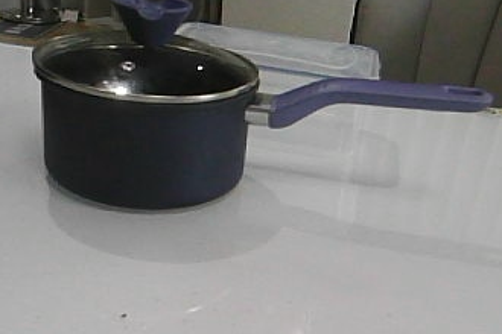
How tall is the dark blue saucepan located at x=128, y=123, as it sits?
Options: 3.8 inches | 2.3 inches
3.8 inches
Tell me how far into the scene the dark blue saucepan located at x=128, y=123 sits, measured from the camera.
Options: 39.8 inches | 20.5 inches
20.5 inches
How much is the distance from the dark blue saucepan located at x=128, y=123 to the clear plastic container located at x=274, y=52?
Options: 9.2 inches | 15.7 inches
9.2 inches
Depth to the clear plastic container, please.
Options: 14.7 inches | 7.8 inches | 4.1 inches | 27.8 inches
27.8 inches
